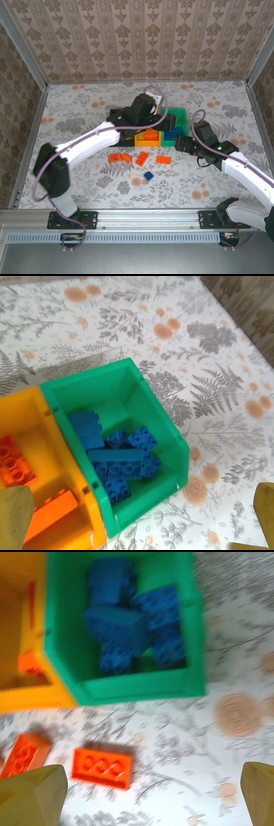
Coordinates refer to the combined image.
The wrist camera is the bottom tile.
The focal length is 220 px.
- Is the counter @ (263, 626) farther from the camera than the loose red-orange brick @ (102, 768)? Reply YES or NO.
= NO
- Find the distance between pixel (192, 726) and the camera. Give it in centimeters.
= 20.6
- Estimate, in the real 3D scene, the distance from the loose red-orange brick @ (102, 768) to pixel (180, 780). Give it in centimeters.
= 7.7
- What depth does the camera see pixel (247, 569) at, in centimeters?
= 20.6
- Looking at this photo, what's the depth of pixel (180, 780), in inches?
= 8.0
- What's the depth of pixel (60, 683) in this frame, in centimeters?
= 20.1
